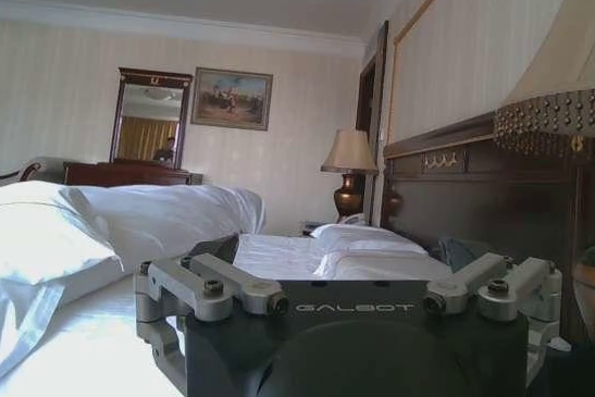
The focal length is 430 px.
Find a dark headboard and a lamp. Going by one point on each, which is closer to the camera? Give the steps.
Dark headboard: at (453, 185), depth ≈ 157.6 cm
Lamp: at (349, 158), depth ≈ 295.6 cm
Comparison: 157.6 < 295.6
Closer to the camera: dark headboard
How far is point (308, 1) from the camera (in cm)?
364.7
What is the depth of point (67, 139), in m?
4.12
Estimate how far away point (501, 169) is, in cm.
123.6
